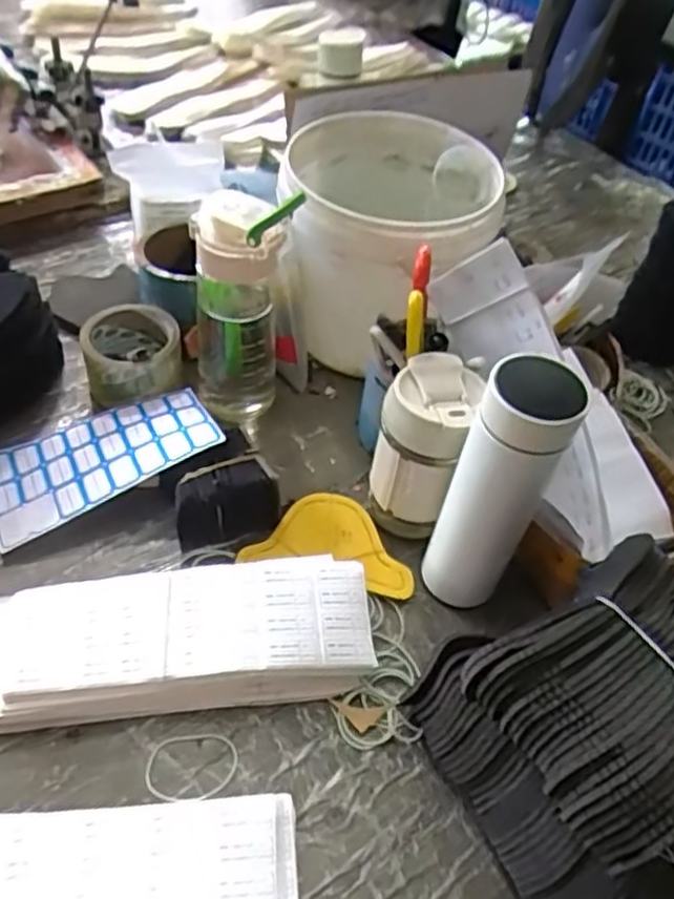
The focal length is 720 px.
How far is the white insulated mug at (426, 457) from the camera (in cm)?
60.1
